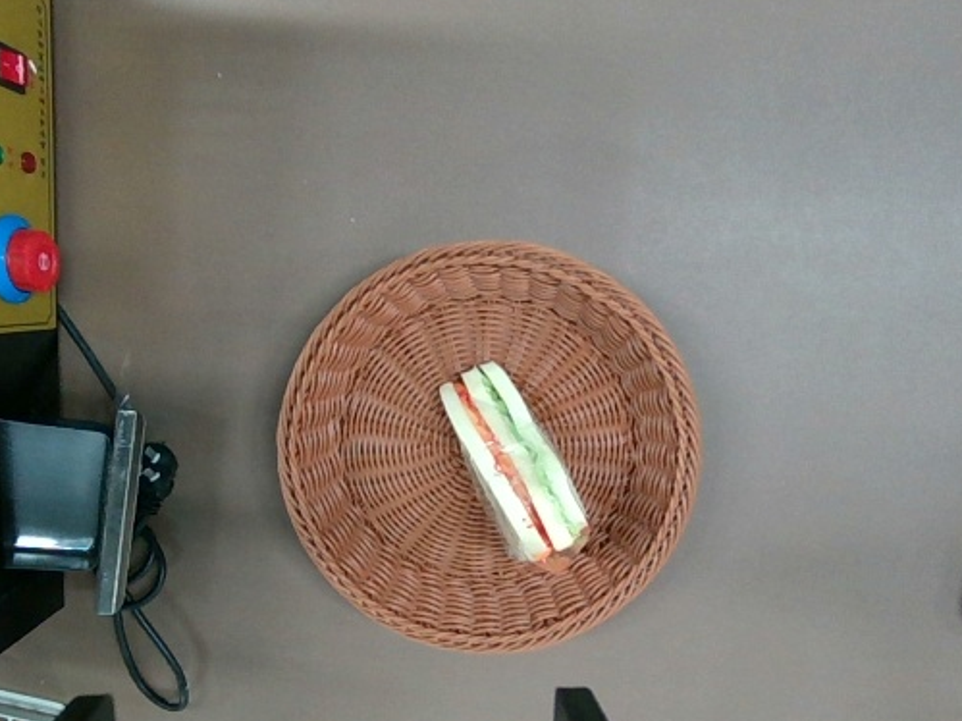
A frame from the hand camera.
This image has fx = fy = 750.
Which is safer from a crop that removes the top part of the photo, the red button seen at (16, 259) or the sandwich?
the sandwich
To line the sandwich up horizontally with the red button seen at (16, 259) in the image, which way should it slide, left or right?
left
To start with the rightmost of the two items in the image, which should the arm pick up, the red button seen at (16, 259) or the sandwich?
the sandwich
